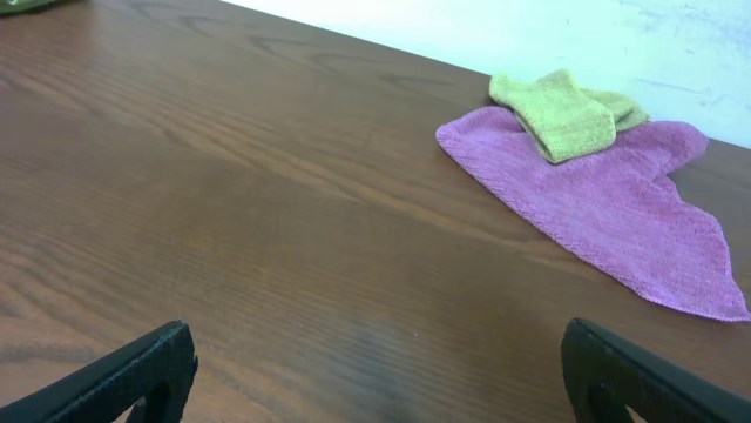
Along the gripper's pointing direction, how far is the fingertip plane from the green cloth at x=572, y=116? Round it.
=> ~33cm
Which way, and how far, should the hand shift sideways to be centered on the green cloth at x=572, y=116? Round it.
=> right: 21cm
